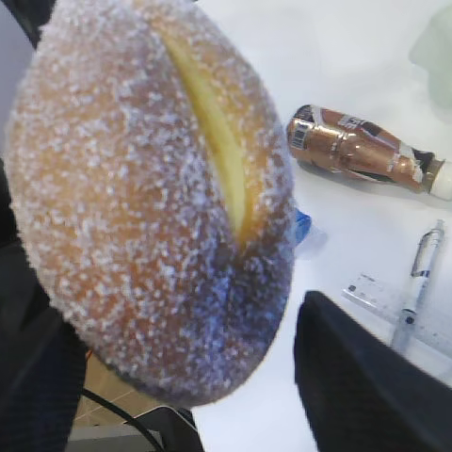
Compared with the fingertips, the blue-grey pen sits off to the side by 215 mm to the right.
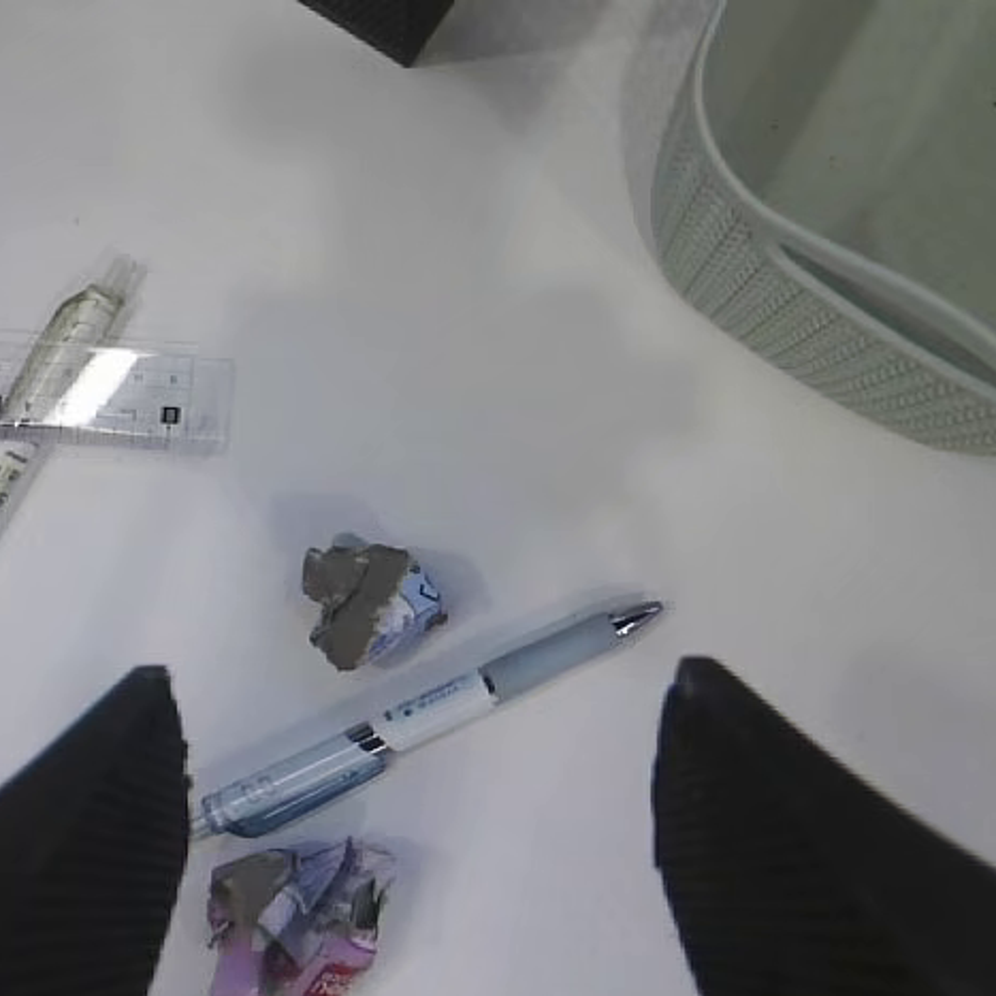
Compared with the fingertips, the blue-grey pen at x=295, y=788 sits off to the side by 30 mm to the left.
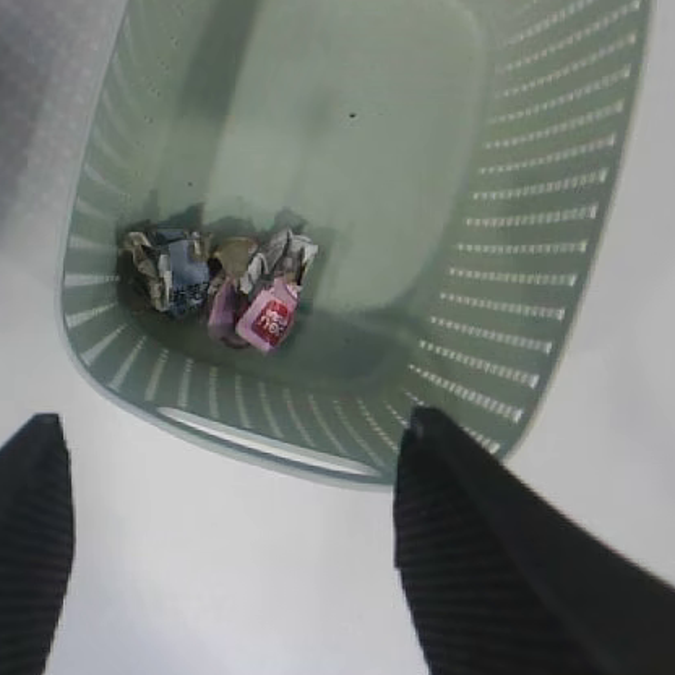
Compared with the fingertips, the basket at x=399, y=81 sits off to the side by 74 mm to the right.
